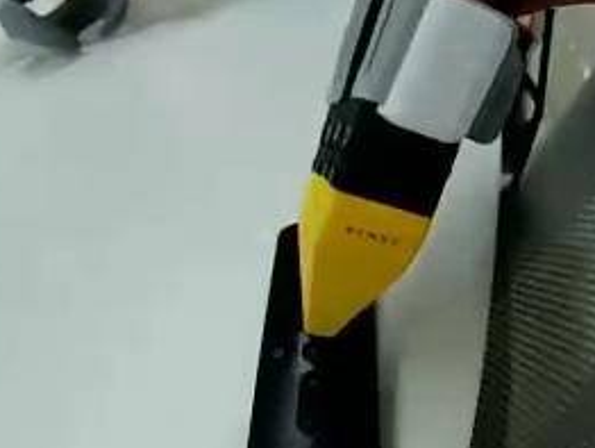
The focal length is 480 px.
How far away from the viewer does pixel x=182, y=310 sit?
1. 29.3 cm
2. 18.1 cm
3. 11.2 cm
2
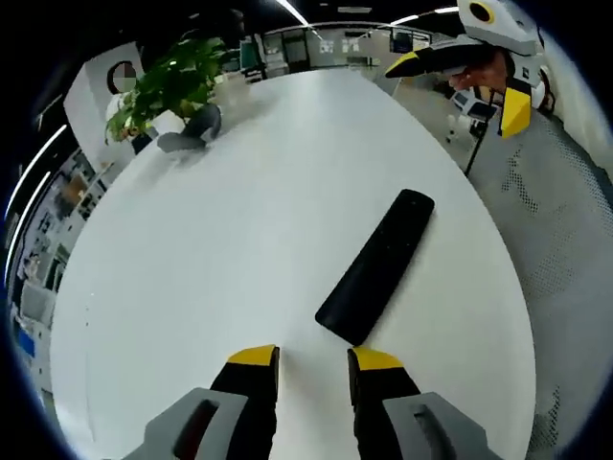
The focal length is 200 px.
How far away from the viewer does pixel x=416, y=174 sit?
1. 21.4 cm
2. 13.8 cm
1
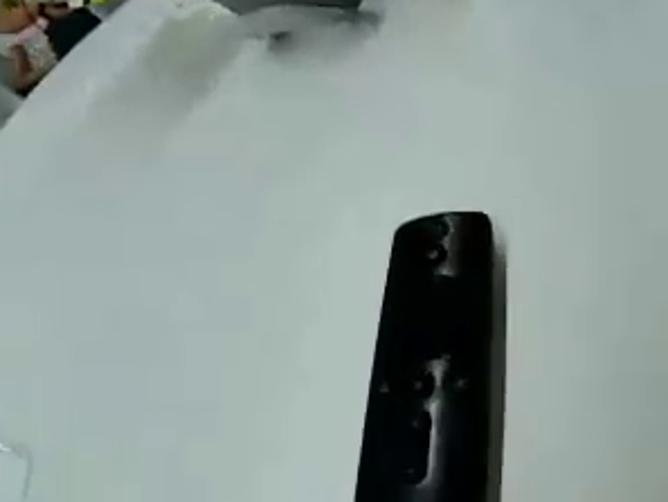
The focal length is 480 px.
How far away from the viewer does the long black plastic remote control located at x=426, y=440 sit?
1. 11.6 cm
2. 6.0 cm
1
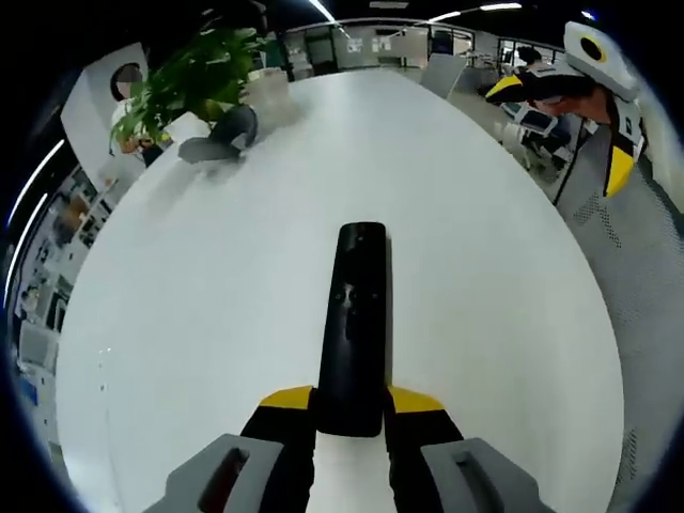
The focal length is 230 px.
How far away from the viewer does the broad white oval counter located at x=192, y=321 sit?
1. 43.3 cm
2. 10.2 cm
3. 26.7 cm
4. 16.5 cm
4
